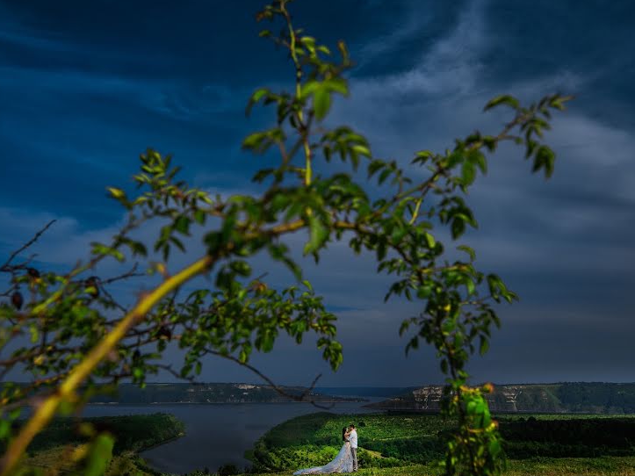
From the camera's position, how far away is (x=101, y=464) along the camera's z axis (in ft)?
3.51

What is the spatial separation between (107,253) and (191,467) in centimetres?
2535

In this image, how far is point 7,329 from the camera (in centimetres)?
199

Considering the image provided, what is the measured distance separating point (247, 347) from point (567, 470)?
54.0 feet

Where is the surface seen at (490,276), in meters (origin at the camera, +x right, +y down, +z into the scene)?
(0.89, 0.20, 2.35)

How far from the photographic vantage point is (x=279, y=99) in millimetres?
1907

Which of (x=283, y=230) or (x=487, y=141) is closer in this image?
(x=283, y=230)

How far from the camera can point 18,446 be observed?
1014mm

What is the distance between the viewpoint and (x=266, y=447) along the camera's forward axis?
96.7ft

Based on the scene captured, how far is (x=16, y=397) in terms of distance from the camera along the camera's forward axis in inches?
75.0

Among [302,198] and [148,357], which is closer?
[302,198]

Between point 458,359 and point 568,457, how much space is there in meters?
20.9

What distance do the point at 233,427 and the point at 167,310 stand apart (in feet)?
182

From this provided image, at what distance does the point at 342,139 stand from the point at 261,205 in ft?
1.39

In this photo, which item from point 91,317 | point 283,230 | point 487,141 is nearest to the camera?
point 283,230

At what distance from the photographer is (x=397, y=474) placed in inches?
626

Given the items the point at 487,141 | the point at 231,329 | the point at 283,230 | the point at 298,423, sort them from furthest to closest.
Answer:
1. the point at 298,423
2. the point at 231,329
3. the point at 487,141
4. the point at 283,230

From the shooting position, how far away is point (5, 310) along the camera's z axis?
2064 millimetres

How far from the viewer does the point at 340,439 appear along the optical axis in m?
27.7

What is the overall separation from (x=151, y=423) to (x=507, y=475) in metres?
33.5

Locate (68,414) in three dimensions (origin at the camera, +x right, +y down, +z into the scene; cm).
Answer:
(-58, 41, 106)

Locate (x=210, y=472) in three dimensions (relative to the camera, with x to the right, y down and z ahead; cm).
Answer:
(-485, 1061, 2077)

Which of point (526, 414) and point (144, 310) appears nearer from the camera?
point (144, 310)
